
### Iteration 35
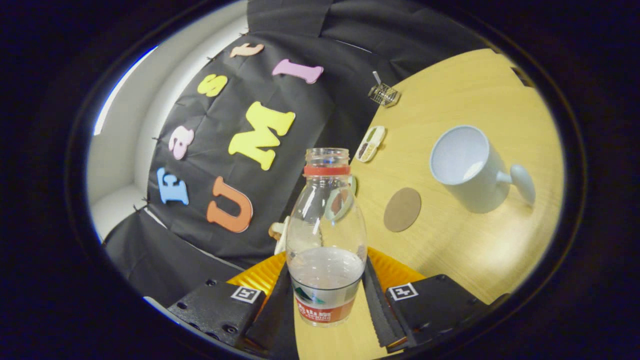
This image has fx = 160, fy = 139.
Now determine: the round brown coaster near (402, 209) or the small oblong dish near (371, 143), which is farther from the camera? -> small oblong dish
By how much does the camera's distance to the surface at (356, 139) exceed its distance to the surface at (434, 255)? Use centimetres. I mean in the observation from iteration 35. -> 61.7

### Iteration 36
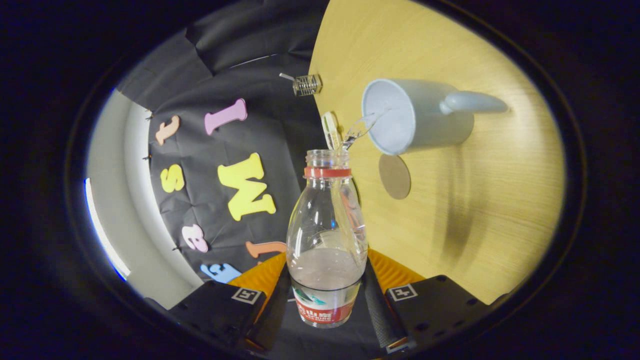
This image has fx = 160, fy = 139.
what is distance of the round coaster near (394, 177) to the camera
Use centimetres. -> 30.5
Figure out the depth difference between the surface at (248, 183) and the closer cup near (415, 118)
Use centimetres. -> 72.5
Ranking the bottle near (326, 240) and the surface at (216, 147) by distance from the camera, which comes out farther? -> surface at (216, 147)

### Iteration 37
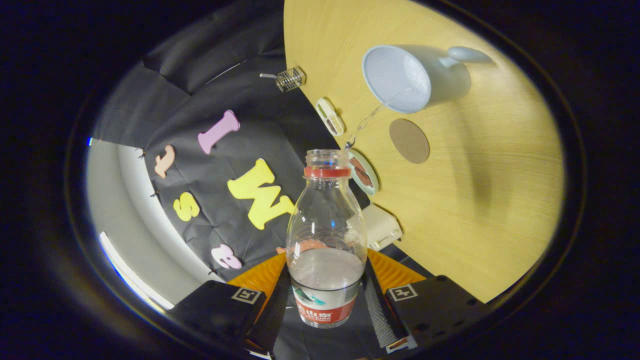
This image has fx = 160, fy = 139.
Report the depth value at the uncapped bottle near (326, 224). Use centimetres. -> 9.6
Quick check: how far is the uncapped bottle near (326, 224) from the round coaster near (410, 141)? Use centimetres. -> 27.1

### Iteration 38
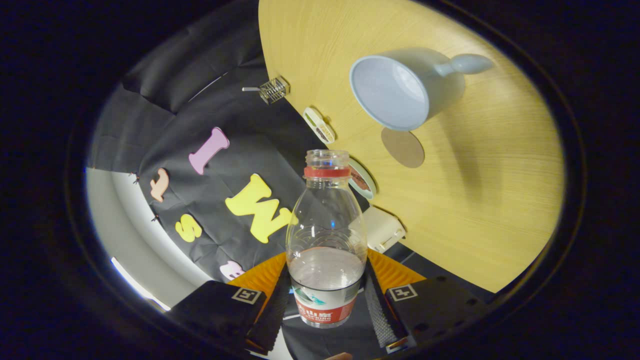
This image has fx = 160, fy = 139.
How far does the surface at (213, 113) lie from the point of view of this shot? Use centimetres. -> 70.4
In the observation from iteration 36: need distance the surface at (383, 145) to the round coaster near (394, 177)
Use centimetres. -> 18.4
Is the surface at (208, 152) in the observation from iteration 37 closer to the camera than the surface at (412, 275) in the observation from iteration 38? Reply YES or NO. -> NO
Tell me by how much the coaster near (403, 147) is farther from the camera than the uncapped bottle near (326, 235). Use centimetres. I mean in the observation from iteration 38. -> 18.9
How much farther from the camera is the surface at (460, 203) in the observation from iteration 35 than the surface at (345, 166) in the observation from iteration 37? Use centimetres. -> 7.0
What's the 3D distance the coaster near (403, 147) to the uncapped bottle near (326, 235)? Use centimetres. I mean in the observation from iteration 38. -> 27.0
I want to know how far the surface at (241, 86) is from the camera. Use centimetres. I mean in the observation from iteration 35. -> 71.5
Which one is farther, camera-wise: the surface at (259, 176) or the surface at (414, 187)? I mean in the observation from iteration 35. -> surface at (259, 176)
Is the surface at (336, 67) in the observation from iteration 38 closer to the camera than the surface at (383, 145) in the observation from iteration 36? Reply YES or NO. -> NO
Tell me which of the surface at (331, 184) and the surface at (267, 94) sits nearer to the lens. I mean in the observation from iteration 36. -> surface at (331, 184)
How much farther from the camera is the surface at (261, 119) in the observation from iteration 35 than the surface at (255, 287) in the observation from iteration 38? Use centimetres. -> 68.2
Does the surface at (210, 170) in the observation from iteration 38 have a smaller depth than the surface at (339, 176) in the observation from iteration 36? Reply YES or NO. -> NO
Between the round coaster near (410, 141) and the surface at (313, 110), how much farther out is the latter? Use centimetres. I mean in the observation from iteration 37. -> 48.4
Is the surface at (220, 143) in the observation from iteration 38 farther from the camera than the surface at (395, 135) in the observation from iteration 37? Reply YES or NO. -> YES
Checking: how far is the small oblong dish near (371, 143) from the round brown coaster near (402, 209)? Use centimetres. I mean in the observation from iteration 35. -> 38.6
